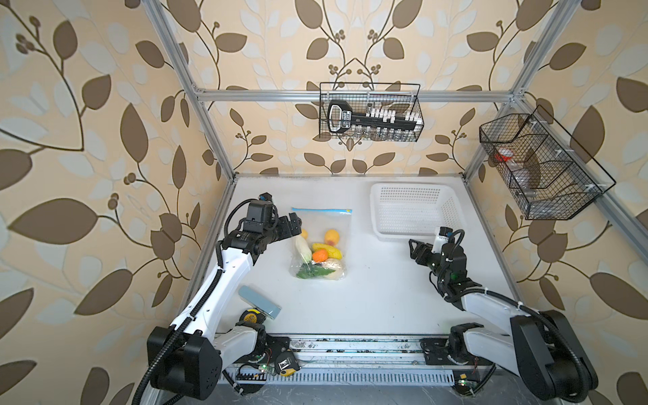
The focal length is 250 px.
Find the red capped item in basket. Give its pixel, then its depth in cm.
(506, 154), 82.0 cm
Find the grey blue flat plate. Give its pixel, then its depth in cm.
(256, 299), 85.4 cm
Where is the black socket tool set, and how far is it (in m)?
(342, 118), 0.856 m
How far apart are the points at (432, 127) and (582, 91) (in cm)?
45.8
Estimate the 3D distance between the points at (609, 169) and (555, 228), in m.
0.244
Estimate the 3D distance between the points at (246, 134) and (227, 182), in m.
0.308
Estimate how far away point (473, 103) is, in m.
0.971
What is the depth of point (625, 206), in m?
0.586
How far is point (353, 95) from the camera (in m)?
0.917
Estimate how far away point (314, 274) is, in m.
0.857
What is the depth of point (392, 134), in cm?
89.7
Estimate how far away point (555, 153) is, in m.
0.734
